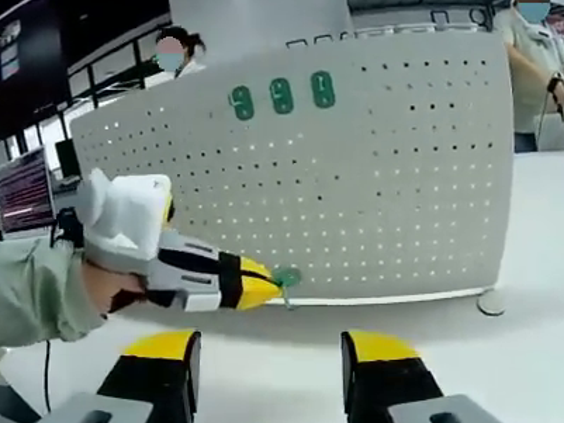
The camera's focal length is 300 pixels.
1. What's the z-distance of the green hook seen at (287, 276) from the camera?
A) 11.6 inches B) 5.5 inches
A
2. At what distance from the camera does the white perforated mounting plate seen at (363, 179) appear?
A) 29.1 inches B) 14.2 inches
B
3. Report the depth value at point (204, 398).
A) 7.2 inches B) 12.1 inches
B
